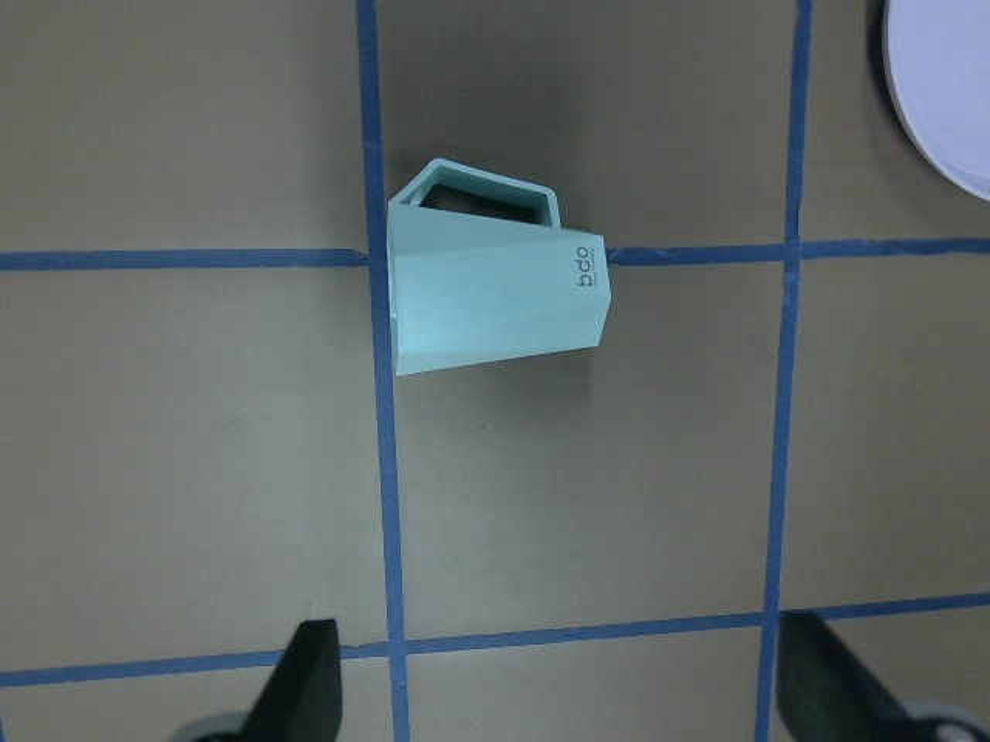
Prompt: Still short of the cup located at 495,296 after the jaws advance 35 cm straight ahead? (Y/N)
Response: N

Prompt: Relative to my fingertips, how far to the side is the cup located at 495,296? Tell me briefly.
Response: Probably 1.6 cm left.

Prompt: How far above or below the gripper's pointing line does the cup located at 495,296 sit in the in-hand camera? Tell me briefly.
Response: A correction of 7.3 cm up.

